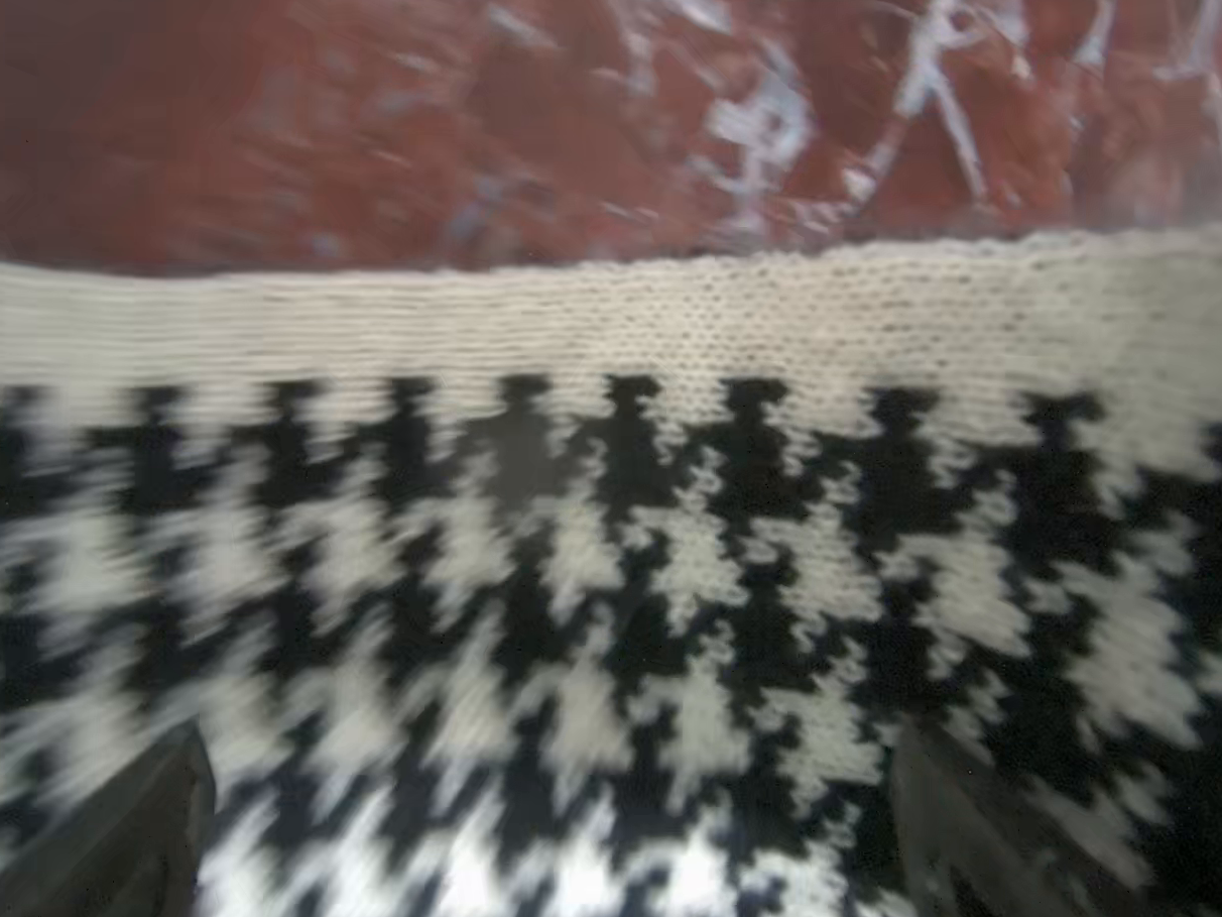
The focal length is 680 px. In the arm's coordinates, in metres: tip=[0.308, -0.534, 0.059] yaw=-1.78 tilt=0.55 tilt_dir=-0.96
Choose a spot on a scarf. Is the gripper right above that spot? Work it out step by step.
Scarf: at (635, 613)
Spot straight below the gripper: (467, 633)
Offset right in the picture ≈ 0.024 m
Offset up in the picture ≈ 0.008 m
Picture right, in the arm's axes = (cos(yaw), sin(yaw)) = (cos(-1.78), sin(-1.78)) = (-0.208, -0.978)
Picture up, in the arm's axes = (-sin(yaw), cos(yaw)) = (0.978, -0.208)
Move = offset right × picture right + offset up × picture up = 0.024 × (-0.208, -0.978) + 0.008 × (0.978, -0.208) = (0.003, -0.025) m
Target = tip + move = (0.308, -0.534) + (0.003, -0.025) = (0.311, -0.559) m
Length of the move = √(0.003² + (-0.025)²) = 0.025 m
Lined up (within 0.02 m)? 0.025 ≥ 0.02, so no
